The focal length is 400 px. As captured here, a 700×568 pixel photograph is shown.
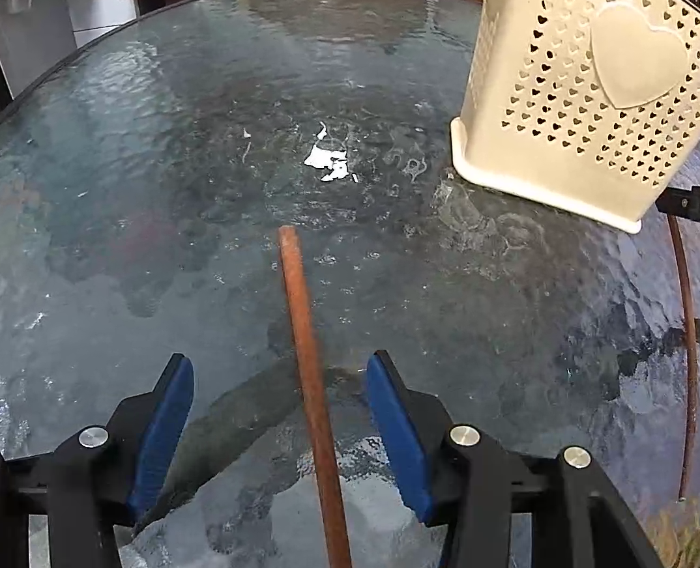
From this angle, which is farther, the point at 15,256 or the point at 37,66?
the point at 37,66

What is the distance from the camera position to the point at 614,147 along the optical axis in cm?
16.3

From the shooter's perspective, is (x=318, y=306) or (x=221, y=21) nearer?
(x=318, y=306)

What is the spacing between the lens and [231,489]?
109 millimetres

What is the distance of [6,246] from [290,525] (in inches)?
7.12

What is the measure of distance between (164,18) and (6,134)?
22.1cm

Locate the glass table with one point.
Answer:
[152, 184]

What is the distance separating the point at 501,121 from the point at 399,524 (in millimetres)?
173

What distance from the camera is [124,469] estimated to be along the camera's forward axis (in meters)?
0.064

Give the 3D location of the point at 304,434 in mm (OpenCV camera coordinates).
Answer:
(-13, 49, 123)

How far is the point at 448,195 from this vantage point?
0.196 m

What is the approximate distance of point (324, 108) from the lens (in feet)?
0.752

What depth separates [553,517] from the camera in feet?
0.204

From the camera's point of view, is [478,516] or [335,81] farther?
[335,81]

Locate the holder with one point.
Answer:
[602,79]

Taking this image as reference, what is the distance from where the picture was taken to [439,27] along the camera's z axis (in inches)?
14.05

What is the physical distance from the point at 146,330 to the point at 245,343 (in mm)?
38

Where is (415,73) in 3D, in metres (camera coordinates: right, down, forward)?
(0.056, -0.160, 0.276)

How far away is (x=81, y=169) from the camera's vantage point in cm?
17.7
